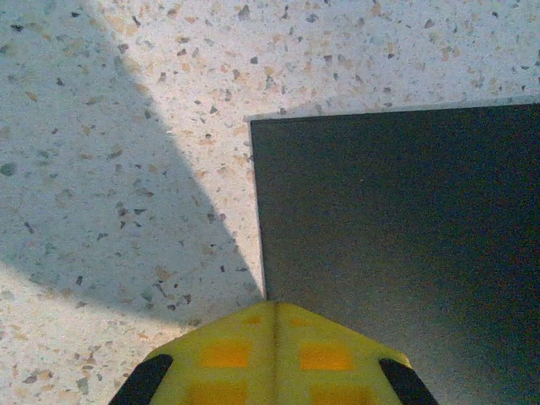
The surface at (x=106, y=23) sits 8.2 cm from the camera.
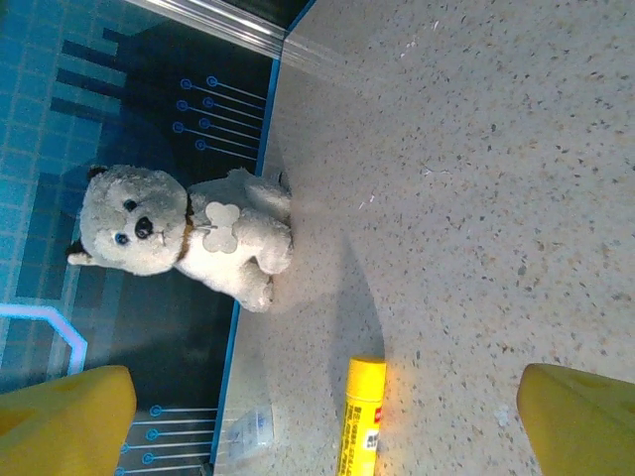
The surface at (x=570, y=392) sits 7.5 cm from the camera.
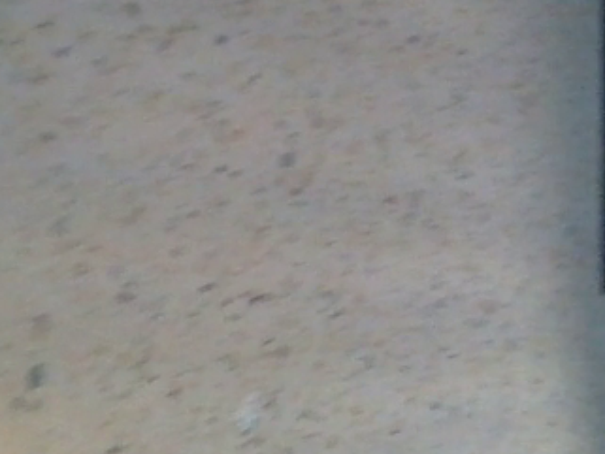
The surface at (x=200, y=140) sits 18.5 cm from the camera.
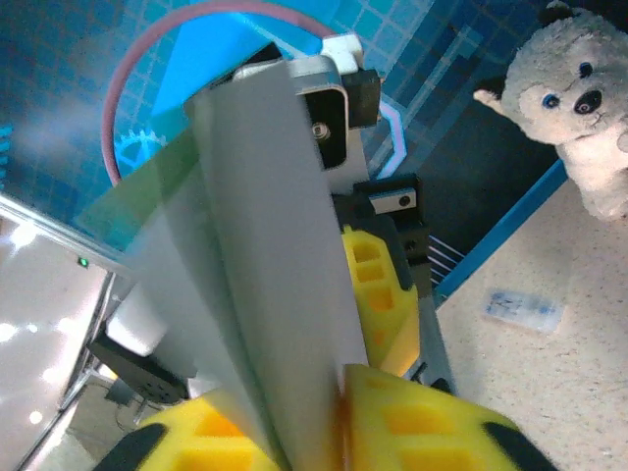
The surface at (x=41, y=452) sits 322.8 cm from the camera.
